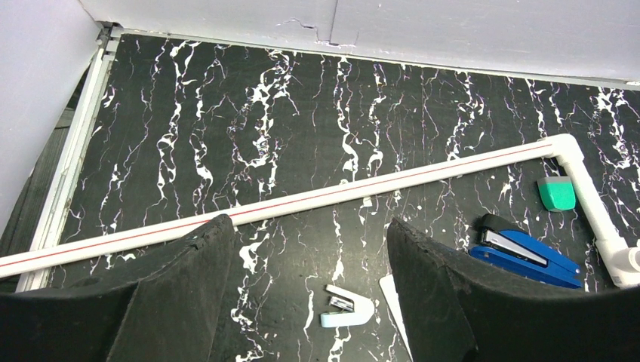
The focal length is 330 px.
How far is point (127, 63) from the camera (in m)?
0.524
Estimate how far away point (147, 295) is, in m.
0.074
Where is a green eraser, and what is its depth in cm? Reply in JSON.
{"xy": [554, 186], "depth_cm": 49.2}
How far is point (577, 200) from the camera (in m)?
0.511
